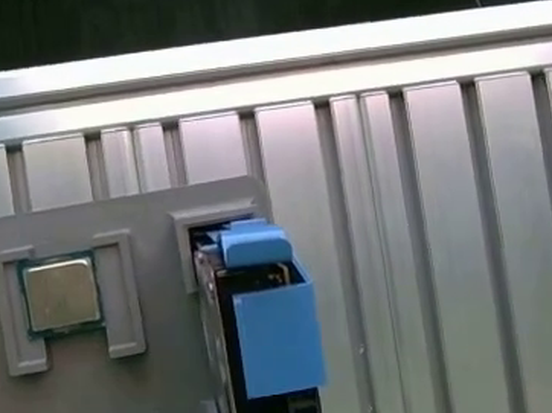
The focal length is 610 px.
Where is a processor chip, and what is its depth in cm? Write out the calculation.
Pixel: (60, 290)
Opposite edges: (54, 259), (66, 331)
Span in the image = sqrt((66 - 54)^2 + (331 - 259)^2) = 73 px
Real span: about 3.4 cm
Distance = focal length * real span / span in the image = 610 * 3.4 / 73 = 28.4 cm
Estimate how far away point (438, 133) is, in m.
0.32
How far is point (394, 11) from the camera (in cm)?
112.5
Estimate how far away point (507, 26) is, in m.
0.32
